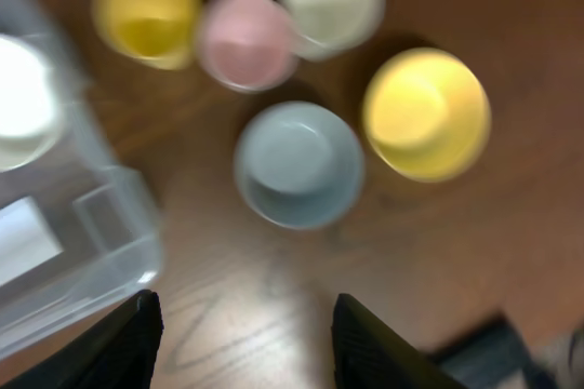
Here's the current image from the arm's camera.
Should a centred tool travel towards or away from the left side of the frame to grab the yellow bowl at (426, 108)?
Away from
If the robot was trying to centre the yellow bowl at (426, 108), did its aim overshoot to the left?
Yes
